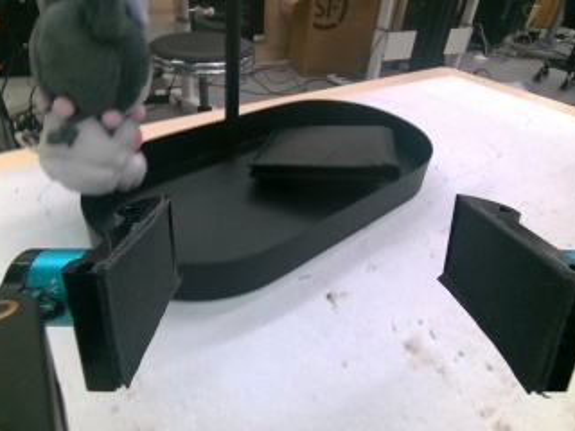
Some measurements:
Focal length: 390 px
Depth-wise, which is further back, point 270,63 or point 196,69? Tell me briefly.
Farther: point 270,63
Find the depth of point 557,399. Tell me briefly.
Estimated at 19.1cm.
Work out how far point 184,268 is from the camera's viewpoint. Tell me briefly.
20.3cm.
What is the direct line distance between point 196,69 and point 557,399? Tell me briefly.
Estimated: 104.0cm.
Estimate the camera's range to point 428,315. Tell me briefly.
Close to 22.6cm.
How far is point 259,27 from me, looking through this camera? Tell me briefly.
Roughly 266.5cm from the viewpoint.
